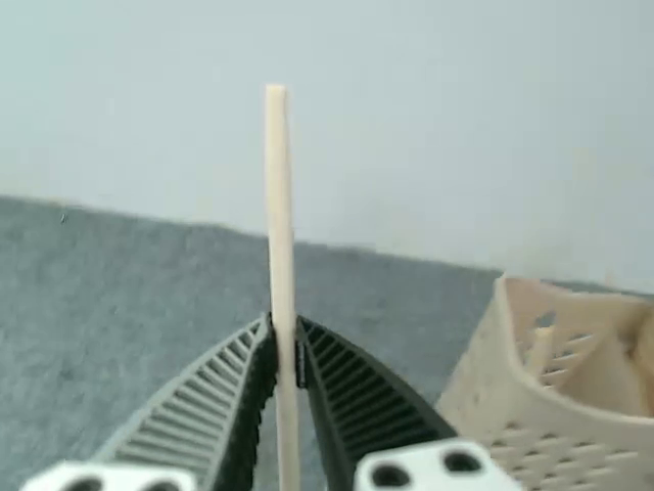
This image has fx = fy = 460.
How far is the surface at [371, 433] away from the surface at [290, 353] (centimeters)? A rough figure will do. Reply in plain English. -> The Euclidean distance from the surface at [371, 433] to the surface at [290, 353] measures 5 cm.
For this image, determine the depth of the surface at [290, 353]. Report lengths in centimeters. A rough figure will do. Reply in plain English. -> Along the camera's viewing axis, the surface at [290, 353] is 13 cm out.
Say whether the surface at [56, 451] sits closer to the lens than the surface at [415, 456] does. True or false? -> False.
In this picture, how far from the camera is the surface at [406, 395] (centimeters)? A rough figure will do. Reply in plain English. -> The z-distance from the camera to the surface at [406, 395] is 9 cm.
What distance separates the surface at [253, 87] from the camera (centimeters)? A rough figure will do. Reply in plain English. -> The surface at [253, 87] is at a depth of 38 cm.
Along the viewing direction, how far away is the surface at [371, 433] (centimeters)? A rough figure will do. Reply in plain English. -> The estimated depth of the surface at [371, 433] from the camera is 8 cm.
